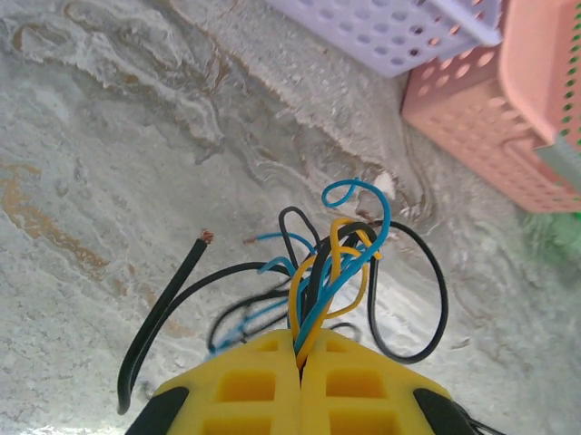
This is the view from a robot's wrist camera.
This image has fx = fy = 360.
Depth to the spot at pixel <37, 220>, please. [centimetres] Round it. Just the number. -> 15
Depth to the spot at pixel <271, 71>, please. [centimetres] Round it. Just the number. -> 22
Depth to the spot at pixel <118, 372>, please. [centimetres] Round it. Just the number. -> 16
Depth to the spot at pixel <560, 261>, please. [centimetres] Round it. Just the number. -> 38
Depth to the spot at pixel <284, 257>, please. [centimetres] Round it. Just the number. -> 21
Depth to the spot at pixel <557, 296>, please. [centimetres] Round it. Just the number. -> 37
